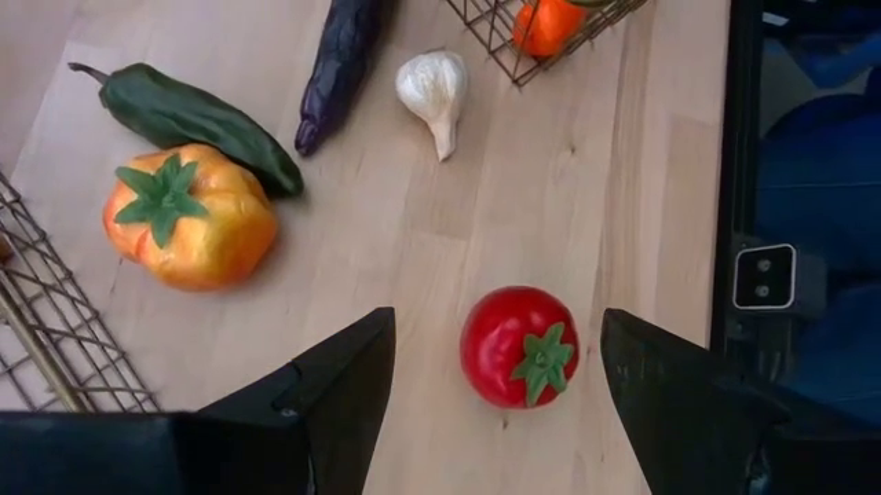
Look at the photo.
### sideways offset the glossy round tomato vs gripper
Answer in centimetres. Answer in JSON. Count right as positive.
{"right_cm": 2.9}

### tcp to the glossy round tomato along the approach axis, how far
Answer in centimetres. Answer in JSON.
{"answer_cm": 10.6}

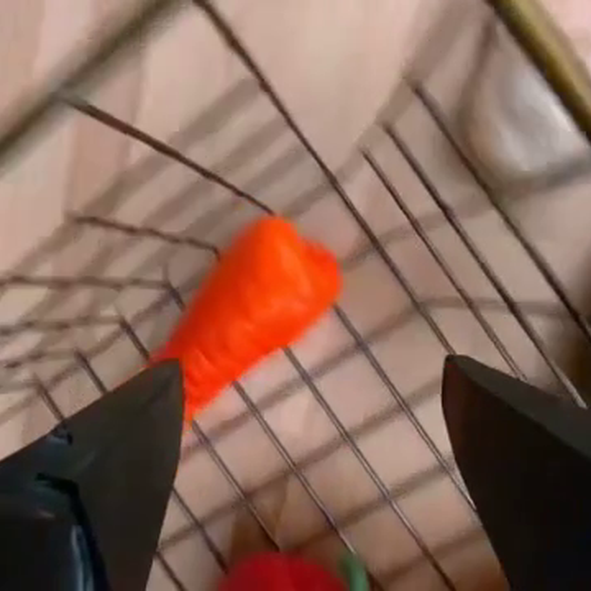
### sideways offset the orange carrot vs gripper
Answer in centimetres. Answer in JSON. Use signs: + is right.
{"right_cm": -1.3}

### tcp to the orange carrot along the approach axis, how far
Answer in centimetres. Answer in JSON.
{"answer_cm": 6.0}

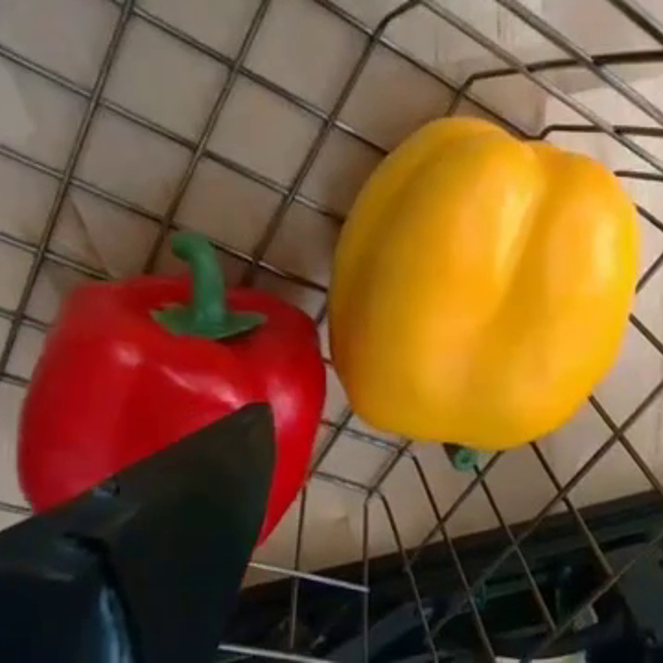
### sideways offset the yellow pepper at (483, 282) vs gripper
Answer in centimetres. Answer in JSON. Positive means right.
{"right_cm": 0.4}

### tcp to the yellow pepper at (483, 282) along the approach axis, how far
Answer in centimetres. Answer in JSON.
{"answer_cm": 3.2}

